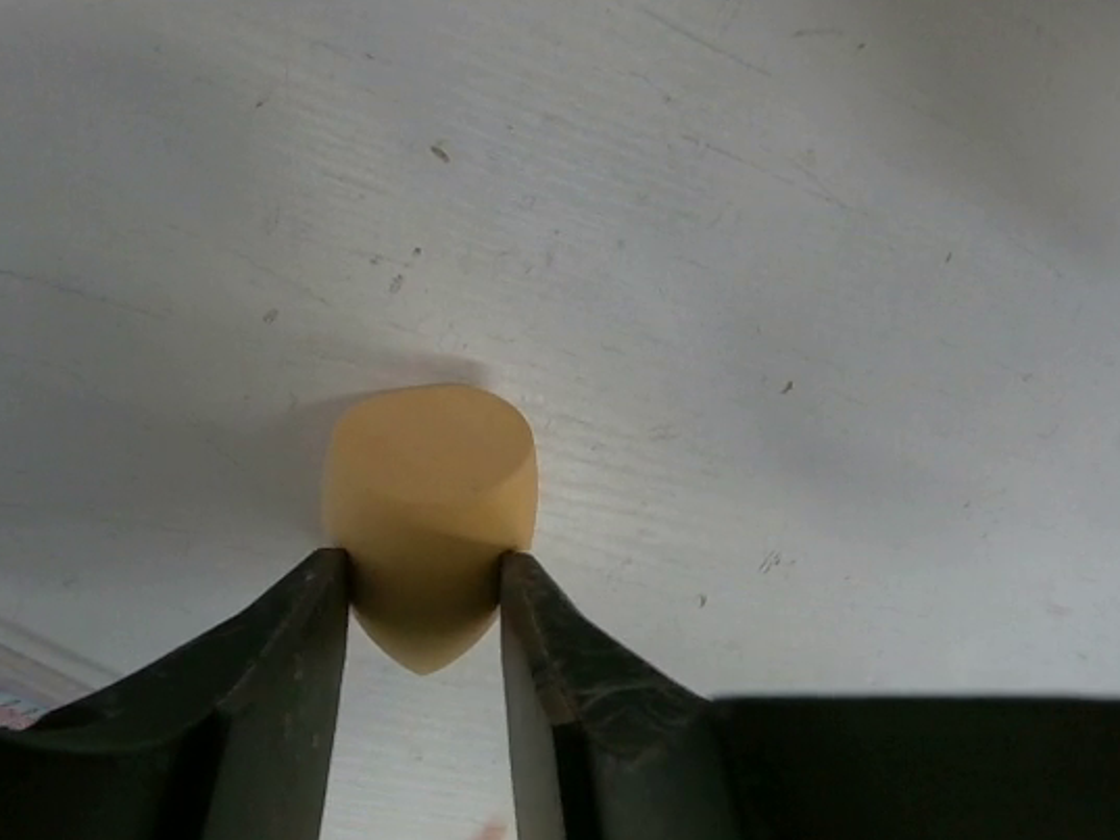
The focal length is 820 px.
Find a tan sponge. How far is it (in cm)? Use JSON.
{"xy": [426, 490], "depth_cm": 14.5}
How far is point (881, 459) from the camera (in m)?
0.20
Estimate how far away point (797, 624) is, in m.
0.21
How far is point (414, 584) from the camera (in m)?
0.15
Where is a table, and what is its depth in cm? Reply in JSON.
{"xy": [801, 240], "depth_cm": 17.4}
